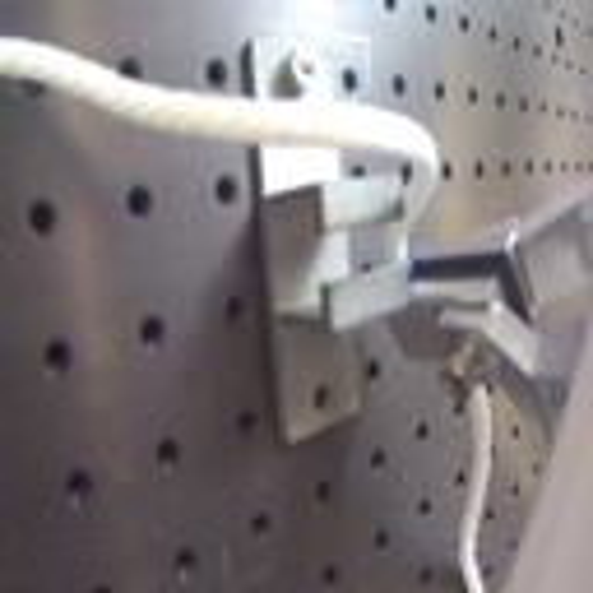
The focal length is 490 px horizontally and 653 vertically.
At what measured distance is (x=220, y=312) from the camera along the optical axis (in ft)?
0.429

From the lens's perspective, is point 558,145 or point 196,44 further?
point 558,145

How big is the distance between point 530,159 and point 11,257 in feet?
0.777

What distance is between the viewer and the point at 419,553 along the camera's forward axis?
0.610ft

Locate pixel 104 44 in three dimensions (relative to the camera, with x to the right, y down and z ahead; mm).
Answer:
(-49, -48, 109)

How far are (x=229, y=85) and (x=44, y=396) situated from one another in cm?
7.9

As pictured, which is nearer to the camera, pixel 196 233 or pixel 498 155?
pixel 196 233

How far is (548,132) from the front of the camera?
250 millimetres

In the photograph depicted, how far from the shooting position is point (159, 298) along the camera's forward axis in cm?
12.0

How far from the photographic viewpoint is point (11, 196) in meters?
0.097

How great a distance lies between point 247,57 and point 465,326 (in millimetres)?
81

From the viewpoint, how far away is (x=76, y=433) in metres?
0.107

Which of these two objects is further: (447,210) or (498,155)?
(498,155)

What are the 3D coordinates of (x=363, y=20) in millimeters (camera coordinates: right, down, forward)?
(22, -74, 160)

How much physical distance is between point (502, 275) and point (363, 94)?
7.3cm

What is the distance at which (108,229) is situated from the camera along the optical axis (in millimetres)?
112

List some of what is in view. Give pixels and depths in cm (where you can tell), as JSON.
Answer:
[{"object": "cable", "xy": [233, 113]}, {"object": "fixture", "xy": [326, 257], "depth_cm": 14.7}]

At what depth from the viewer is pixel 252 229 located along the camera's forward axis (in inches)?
5.36
